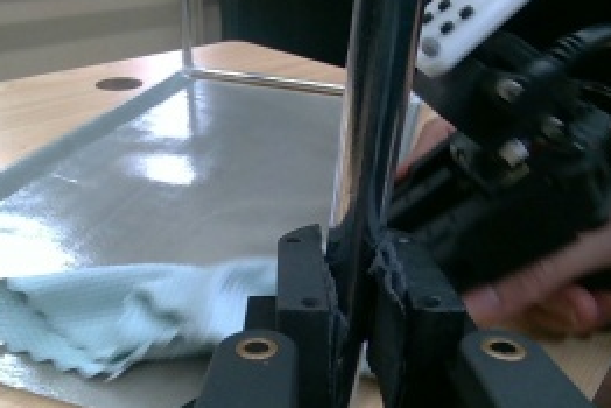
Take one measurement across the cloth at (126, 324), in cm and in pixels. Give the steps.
Real size ≈ 4.4 cm
Opposite edges: (122, 268), (130, 365)
Size in the image = √((130 - 122)² + (365 - 268)²) = 97 px
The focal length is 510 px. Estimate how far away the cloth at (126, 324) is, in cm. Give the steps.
Distance from the camera = focal length × real size / size in the image = 510 × 4.4 / 97 = 23.1 cm
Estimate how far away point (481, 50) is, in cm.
15.2
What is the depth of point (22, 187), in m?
0.34
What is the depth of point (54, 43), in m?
1.59
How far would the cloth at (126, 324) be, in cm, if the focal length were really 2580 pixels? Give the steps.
Distance from the camera = focal length × real size / size in the image = 2580 × 4.4 / 97 = 117.0 cm
